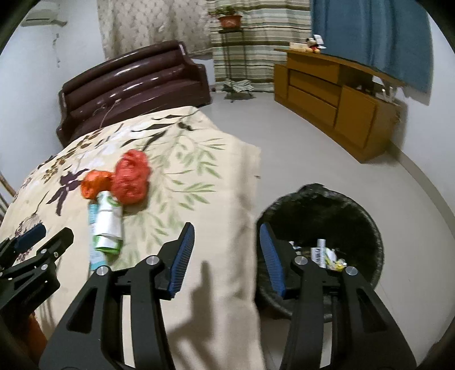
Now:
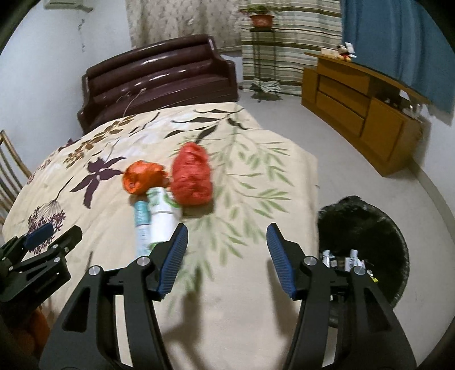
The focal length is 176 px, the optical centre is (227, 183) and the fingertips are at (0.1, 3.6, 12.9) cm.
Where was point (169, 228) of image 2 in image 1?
[108, 224]
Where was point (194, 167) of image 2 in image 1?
[127, 170]
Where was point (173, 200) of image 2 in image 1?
[115, 201]
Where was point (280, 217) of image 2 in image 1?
[201, 209]
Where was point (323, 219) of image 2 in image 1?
[279, 210]
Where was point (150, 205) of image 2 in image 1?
[99, 206]
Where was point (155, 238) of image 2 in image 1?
[97, 233]
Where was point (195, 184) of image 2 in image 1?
[128, 185]
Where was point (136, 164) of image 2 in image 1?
[90, 173]
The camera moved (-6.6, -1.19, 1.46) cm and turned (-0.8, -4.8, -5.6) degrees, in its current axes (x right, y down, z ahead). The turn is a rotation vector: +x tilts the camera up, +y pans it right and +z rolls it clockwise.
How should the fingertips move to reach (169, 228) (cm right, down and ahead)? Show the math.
Same point in image 1: (108, 224)
Lens distortion: too large to triangulate
Depth ≈ 14.8 cm
Right of the camera ≈ -5.2 cm
Down from the camera ≈ 4.0 cm
From the fingertips = (right, down, depth) - fingertips = (-5.2, 4.0, 14.8) - (0.1, 3.6, 12.9) = (-5.3, 0.4, 1.9) cm
Between the fingers? no
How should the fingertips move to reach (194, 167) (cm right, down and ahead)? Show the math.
Same point in image 1: (127, 170)
Lens distortion: too large to triangulate
Depth ≈ 17.6 cm
Right of the camera = (x - centre x) × depth / focal length = (194 - 227) × 17.6 / 176 = -3.3 cm
Down from the camera = (y - centre y) × depth / focal length = (167 - 183) × 17.6 / 176 = -1.6 cm
From the fingertips = (right, down, depth) - fingertips = (-3.3, -1.6, 17.6) - (0.1, 3.6, 12.9) = (-3.4, -5.2, 4.7) cm
Between the fingers? no
